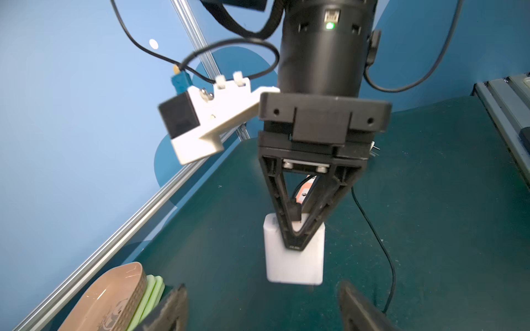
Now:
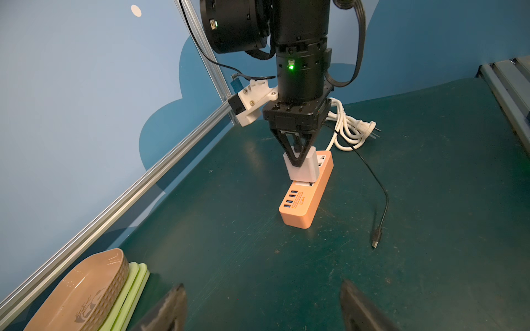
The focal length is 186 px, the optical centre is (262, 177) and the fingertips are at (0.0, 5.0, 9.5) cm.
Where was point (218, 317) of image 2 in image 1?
[231, 327]
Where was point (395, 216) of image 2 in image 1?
[396, 231]
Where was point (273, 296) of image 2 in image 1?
[282, 308]
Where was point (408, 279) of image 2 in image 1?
[409, 291]
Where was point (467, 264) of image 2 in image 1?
[464, 277]
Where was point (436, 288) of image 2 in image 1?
[435, 300]
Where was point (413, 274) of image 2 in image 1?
[414, 287]
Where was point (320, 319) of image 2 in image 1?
[327, 329]
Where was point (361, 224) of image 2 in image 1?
[364, 238]
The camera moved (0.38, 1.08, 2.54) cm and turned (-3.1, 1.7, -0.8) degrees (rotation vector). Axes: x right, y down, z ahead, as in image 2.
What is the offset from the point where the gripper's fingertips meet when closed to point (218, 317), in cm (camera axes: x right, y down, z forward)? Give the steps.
Match in image 1: (231, 327)
Lens distortion: small
With the camera's turn undone = (231, 327) rotated by (3.1, -1.7, 0.8) degrees = (225, 311)
Shift in x = 225 - 218 = 7 px, too small to triangulate
Depth ≈ 24.8 cm
Right of the camera ≈ -5.8 cm
Down from the camera ≈ 17.4 cm
From the fingertips = (right, down, depth) - fingertips = (-5.8, 17.4, 24.8) - (0.0, 5.0, 9.5) = (-5.8, 12.4, 15.3) cm
Would closing now pinch that exact spot? no
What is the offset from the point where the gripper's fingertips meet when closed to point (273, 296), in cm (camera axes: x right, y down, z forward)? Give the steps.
Match in image 1: (282, 308)
Lens distortion: small
With the camera's turn undone = (282, 308) rotated by (3.1, -1.7, 0.8) degrees = (274, 293)
Shift in y = 293 - 296 = -3 px, too small to triangulate
Depth ≈ 24.1 cm
Right of the camera ≈ 1.4 cm
Down from the camera ≈ 14.4 cm
From the fingertips = (right, down, depth) - fingertips = (1.4, 14.4, 24.1) - (0.0, 5.0, 9.5) = (1.4, 9.4, 14.6) cm
Would closing now pinch that exact spot? no
